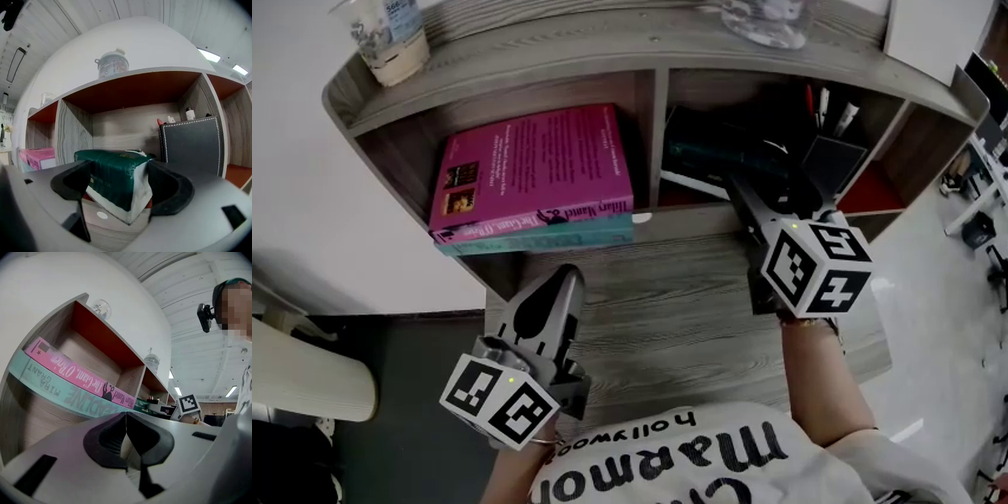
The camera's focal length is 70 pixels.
Q1. Compute the depth of the surface at (107,105) in camera coordinates. Answer in cm.
A1. 20.8 centimeters

Q2. Compute the depth of the surface at (115,148) in camera coordinates. Answer in cm.
A2. 22.7 centimeters

Q3. Compute the depth of the surface at (150,61) in camera coordinates. Answer in cm.
A3. 25.9 centimeters

Q4. Compute the depth of the surface at (86,147) in camera coordinates. Answer in cm.
A4. 20.5 centimeters

Q5. Compute the depth of the surface at (125,183) in camera coordinates. Answer in cm.
A5. 8.5 centimeters

